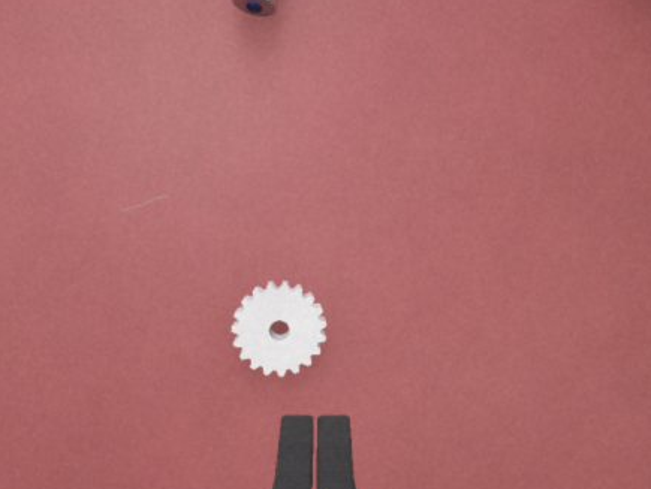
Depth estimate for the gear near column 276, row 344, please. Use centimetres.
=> The gear near column 276, row 344 sits about 18.0 cm away.
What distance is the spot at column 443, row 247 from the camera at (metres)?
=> Approximately 0.190 m.
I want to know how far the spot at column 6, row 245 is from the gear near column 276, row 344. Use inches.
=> Around 4.8 in, point to point.
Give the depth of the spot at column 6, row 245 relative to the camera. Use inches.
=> Depth: 7.0 in.
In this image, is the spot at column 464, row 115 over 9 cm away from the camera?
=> Yep.
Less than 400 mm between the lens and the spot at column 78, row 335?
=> Yep.
